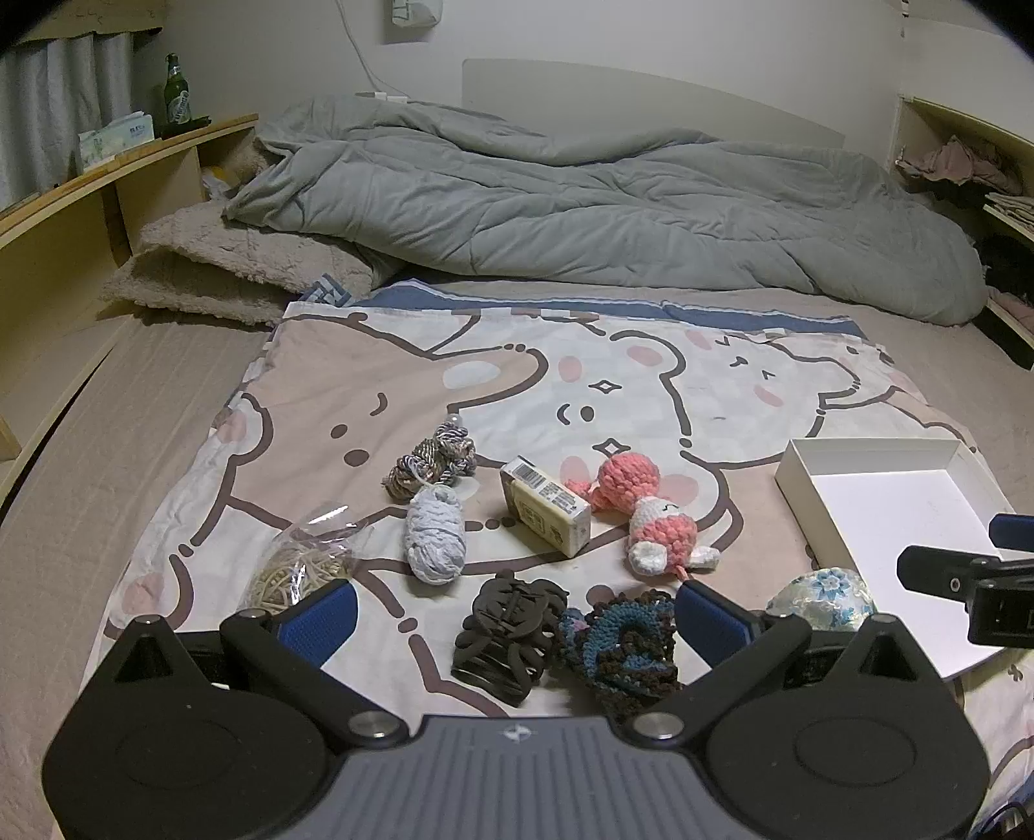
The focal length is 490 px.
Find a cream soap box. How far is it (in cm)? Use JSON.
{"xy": [545, 506], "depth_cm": 36.0}
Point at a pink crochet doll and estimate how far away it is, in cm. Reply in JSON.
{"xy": [647, 509], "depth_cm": 36.3}
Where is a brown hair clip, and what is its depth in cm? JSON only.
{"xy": [507, 633], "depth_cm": 29.1}
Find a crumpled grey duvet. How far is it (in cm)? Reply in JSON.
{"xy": [581, 193], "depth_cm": 82.4}
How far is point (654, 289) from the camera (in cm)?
78.6
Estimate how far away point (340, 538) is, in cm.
38.3
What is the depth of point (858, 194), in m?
0.908
